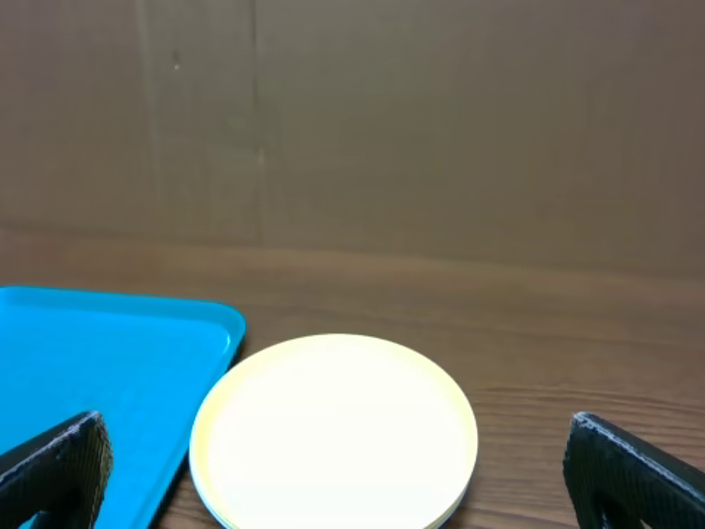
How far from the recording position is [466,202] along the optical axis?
601mm

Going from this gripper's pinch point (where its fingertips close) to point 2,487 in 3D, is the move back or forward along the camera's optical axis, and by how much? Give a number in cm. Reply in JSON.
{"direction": "back", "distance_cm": 3.1}

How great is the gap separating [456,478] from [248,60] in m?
0.492

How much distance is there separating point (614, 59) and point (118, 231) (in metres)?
0.658

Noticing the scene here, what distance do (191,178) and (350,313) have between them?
296mm

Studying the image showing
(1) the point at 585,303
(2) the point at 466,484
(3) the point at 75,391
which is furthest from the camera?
(1) the point at 585,303

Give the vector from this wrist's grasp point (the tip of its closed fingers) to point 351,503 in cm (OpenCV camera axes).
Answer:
(0.3, 10.8, 18.9)

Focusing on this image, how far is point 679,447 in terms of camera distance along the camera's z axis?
0.347m

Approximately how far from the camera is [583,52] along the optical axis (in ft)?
1.700

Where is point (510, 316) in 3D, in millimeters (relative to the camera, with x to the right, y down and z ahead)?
(165, 55, 505)

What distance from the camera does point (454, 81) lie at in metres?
0.543

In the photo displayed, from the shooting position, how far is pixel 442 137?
571 mm

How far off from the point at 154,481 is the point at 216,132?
428 millimetres

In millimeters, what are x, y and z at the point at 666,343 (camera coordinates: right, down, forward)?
(304, 76, 470)

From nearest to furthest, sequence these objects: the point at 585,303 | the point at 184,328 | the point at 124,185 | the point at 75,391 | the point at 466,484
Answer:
the point at 466,484
the point at 75,391
the point at 184,328
the point at 585,303
the point at 124,185

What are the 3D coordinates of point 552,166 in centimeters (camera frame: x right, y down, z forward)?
(23.8, -11.6, 57.3)

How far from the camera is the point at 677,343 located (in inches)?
18.55

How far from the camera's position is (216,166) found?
0.613m

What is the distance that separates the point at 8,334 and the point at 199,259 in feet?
0.738

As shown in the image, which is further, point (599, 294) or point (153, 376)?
point (599, 294)

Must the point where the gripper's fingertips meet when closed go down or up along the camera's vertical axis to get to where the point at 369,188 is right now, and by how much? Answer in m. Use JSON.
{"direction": "up", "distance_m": 0.130}

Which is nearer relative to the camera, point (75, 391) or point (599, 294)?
point (75, 391)

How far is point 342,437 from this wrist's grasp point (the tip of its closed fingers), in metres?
0.250

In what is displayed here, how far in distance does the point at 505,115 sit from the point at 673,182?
8.42 inches

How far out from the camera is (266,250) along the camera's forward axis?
25.20 inches

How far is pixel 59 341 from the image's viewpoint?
1.393 feet

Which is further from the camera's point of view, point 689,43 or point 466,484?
point 689,43
